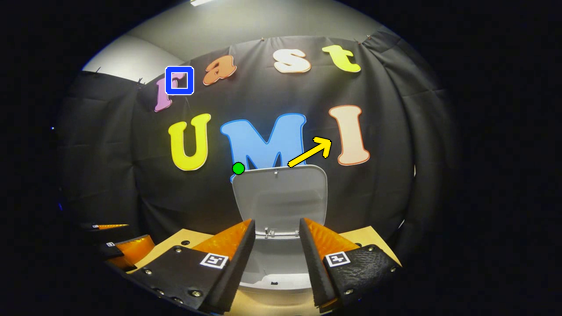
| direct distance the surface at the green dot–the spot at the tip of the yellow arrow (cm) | 39 |
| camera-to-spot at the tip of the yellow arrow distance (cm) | 54 |
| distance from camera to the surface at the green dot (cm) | 56 |
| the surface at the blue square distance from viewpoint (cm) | 55 |
